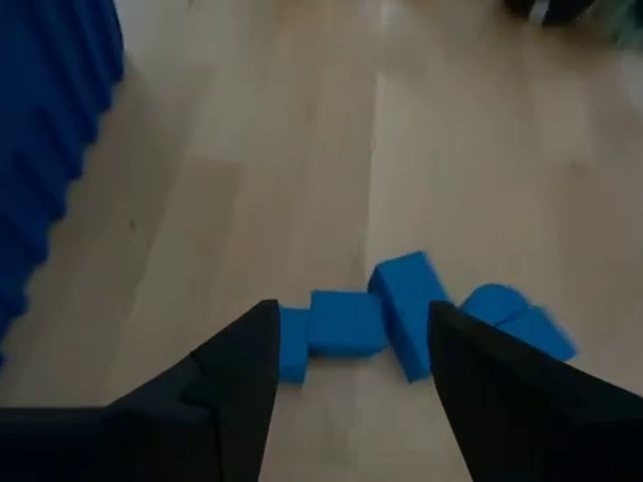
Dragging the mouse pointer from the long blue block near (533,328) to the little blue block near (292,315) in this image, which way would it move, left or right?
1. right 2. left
2
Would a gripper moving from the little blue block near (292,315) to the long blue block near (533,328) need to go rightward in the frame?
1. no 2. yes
2
